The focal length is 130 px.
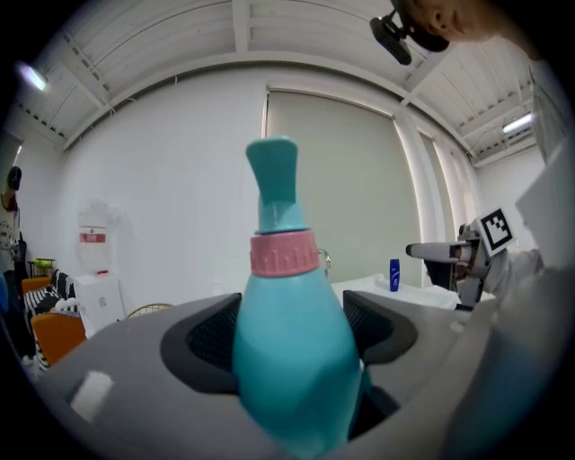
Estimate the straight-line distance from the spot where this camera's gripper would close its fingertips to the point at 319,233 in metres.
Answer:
0.802

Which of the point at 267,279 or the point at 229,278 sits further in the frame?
the point at 229,278

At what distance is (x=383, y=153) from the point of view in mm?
1081

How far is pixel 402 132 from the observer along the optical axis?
1137 millimetres

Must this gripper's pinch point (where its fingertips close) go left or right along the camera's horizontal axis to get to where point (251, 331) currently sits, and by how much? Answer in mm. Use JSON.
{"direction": "left", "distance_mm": 27}

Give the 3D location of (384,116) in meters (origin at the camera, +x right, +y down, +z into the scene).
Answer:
(1.160, -1.384, 1.178)

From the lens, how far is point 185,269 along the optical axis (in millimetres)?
591

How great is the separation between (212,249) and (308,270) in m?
0.693

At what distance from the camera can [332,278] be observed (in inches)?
34.29

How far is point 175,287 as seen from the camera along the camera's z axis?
1.867 ft

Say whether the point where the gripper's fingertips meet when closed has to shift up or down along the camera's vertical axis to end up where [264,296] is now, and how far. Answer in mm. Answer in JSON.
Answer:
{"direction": "up", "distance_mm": 20}

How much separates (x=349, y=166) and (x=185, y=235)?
1.228 meters

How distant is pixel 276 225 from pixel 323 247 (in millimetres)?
861

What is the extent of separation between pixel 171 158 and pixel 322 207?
1.056 metres

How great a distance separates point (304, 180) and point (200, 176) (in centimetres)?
65.5

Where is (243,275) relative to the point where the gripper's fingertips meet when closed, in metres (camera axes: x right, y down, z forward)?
(-0.236, 0.181, 0.522)

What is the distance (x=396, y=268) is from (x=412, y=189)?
3.571 ft

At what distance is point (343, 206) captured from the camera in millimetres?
941

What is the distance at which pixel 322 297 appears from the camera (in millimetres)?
62

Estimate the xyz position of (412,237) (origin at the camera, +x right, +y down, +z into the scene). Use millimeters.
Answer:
(1181, 91, 1038)

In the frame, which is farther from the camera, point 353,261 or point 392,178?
point 392,178

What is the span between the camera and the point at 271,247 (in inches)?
2.51

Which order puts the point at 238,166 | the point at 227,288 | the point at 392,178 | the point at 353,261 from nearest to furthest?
the point at 227,288 → the point at 238,166 → the point at 353,261 → the point at 392,178

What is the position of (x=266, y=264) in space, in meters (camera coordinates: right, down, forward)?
(-0.011, 0.018, 0.063)

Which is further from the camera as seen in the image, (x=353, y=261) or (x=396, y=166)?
(x=396, y=166)

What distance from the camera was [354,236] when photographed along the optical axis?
93.1cm

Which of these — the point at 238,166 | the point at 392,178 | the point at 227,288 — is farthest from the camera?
the point at 392,178
